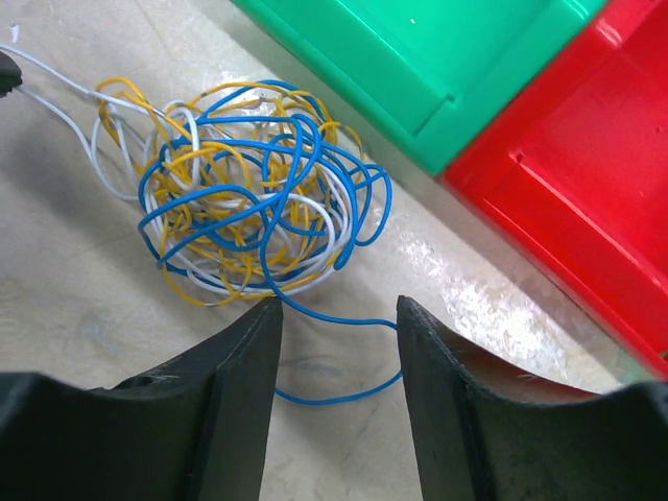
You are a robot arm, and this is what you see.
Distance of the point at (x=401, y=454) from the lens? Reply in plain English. It's roughly 177 mm from the lens.
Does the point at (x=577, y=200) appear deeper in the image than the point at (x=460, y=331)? no
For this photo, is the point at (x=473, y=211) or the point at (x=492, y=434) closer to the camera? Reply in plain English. I'd say the point at (x=492, y=434).
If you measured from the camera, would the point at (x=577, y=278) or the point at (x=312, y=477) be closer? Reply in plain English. The point at (x=577, y=278) is closer to the camera.
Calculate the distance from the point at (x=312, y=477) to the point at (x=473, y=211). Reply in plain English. approx 130 mm
